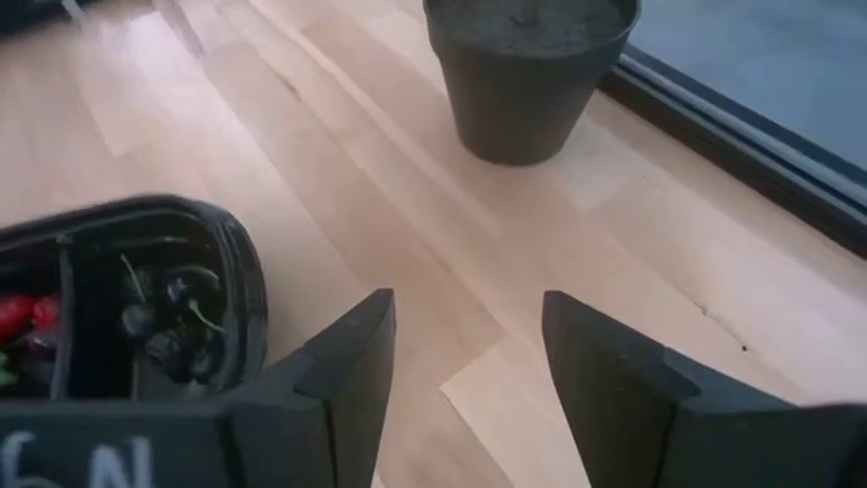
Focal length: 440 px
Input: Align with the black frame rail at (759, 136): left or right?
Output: Right
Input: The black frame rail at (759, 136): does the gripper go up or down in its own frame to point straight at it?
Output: Up
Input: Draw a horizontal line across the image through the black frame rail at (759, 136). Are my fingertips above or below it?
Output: Below
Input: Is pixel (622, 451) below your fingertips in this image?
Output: Yes
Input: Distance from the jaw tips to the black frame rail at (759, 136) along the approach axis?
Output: 20.6 cm
